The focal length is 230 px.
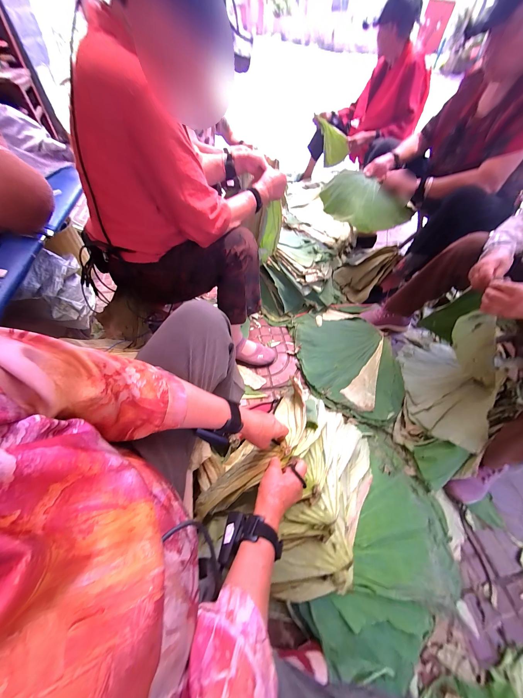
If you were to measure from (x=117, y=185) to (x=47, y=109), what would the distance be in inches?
85.33

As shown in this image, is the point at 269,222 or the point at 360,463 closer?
the point at 360,463

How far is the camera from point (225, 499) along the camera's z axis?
18.91 inches

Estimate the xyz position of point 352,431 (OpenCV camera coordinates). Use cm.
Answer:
(25.4, 22.8, 63.2)

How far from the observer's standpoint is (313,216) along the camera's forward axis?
1225 mm

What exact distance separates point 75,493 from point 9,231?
0.74 meters

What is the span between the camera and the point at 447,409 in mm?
699

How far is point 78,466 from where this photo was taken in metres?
0.18

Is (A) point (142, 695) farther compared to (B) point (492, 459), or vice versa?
(B) point (492, 459)

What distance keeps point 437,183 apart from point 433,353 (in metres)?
0.66

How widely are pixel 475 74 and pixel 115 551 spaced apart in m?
1.54

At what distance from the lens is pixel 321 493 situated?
0.47m

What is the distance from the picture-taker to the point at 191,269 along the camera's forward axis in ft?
2.16

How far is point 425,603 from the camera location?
0.49 meters

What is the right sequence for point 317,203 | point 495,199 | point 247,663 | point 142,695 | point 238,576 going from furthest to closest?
point 317,203
point 495,199
point 238,576
point 247,663
point 142,695

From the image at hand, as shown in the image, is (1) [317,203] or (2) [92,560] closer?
(2) [92,560]

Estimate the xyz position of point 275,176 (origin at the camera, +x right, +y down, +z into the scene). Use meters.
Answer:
(0.043, -0.516, 0.680)

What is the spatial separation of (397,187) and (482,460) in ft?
3.39

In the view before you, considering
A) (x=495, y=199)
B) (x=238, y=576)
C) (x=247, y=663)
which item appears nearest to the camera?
(x=247, y=663)

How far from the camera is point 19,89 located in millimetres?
1482

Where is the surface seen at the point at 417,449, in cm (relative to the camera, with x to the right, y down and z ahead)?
(46.8, 30.0, 68.2)

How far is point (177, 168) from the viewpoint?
479 millimetres

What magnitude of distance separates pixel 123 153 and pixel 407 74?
183.8 centimetres
